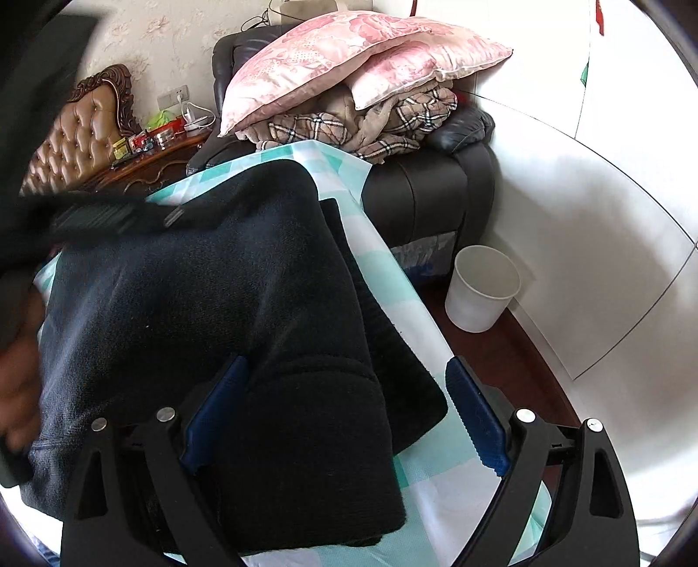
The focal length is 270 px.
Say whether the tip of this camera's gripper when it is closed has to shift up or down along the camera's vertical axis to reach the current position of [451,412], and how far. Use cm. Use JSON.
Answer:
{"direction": "down", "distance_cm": 3.3}

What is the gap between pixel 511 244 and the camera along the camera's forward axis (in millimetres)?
779

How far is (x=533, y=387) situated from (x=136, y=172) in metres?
1.67

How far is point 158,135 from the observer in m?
0.78

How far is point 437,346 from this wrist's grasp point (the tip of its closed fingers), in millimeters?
64

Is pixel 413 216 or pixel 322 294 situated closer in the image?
pixel 322 294

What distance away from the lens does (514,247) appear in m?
0.77

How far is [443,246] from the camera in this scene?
0.83 meters

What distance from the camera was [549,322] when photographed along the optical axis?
68.8 centimetres

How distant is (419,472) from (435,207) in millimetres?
692

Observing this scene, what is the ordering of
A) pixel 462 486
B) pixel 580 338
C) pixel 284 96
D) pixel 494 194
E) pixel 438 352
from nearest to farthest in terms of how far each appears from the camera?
pixel 462 486
pixel 438 352
pixel 284 96
pixel 580 338
pixel 494 194

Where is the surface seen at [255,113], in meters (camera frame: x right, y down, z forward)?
(-0.214, -0.393, 0.475)

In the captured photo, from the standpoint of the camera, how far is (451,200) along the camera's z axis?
692 mm

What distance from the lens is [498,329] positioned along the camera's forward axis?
87.2cm

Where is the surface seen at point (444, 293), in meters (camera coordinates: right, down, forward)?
(0.353, 0.016, 0.983)

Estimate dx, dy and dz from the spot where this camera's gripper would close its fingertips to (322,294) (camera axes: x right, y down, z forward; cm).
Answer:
(-1.3, -3.5, -2.1)

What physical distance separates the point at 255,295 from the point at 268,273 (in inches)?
0.49

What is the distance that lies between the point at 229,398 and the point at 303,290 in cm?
5.3

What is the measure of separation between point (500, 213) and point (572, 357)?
532 mm

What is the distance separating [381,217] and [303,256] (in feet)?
1.91

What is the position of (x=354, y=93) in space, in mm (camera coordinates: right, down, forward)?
(7, -496, 549)

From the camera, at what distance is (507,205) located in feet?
2.43

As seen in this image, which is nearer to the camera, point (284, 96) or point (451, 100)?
point (284, 96)

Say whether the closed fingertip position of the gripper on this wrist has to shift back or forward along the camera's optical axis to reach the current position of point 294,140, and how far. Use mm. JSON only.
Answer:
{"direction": "forward", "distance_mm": 426}

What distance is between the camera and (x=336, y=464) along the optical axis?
62 millimetres

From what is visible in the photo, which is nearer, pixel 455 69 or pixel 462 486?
pixel 462 486

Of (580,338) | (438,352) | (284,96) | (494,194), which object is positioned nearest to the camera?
(438,352)
